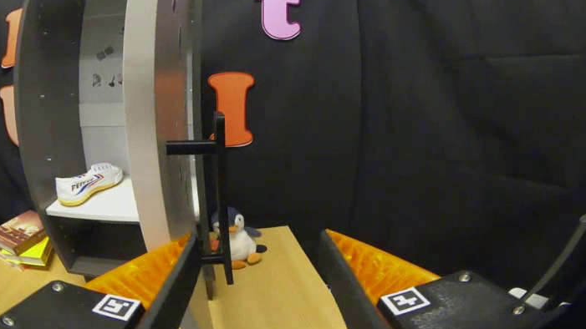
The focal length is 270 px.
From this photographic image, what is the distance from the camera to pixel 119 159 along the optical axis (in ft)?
2.161

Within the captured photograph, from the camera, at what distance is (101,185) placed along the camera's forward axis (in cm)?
52.6

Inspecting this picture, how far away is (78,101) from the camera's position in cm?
55.9

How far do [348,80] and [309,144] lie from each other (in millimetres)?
323

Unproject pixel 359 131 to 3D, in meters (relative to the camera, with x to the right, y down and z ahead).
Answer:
(0.270, -0.146, 1.085)

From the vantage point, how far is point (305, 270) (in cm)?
75.0

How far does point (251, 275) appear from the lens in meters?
0.717

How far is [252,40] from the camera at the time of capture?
2.831ft

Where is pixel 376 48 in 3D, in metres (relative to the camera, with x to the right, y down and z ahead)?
(0.332, -0.486, 0.921)

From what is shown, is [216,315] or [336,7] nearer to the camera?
[216,315]

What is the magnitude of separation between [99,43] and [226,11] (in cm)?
47.3

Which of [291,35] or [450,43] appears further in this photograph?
[291,35]

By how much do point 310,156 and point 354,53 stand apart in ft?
1.617

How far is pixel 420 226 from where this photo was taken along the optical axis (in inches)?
35.42

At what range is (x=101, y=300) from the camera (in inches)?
2.65

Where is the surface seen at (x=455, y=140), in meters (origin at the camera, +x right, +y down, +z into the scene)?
(0.503, -0.062, 0.740)

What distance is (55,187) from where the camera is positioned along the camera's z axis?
0.436 m

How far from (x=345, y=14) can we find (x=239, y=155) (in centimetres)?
75.6

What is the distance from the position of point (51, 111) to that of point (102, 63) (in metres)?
0.232

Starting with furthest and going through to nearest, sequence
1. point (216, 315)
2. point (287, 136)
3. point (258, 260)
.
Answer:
point (287, 136) > point (258, 260) > point (216, 315)

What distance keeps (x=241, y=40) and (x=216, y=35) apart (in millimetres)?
93

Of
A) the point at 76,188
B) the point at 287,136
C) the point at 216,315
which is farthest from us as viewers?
the point at 287,136

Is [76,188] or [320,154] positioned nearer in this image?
[76,188]
